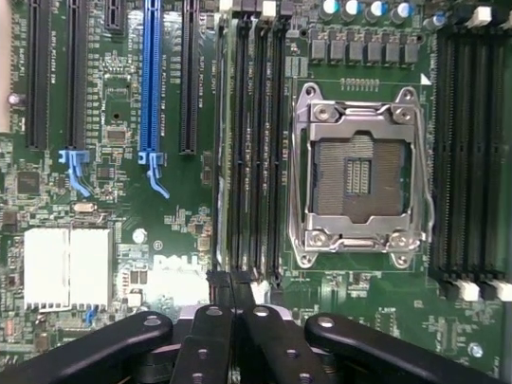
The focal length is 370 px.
[request] Grasp planning: width of the white finned heatsink at pixel x=66, y=263? Measure in inches. Reply in plain English.
[reply] The real width of the white finned heatsink at pixel x=66, y=263 is roughly 1.8 inches.
[request] From the camera, how far is the white finned heatsink at pixel x=66, y=263? Measure in inches. Reply in plain English.
[reply] The depth of the white finned heatsink at pixel x=66, y=263 is 7.8 inches.
[request] Estimate the camera's range to the motherboard at pixel x=283, y=108. Measure in inches. Reply in plain English.
[reply] From the viewpoint of this photo, the motherboard at pixel x=283, y=108 is 8.2 inches away.
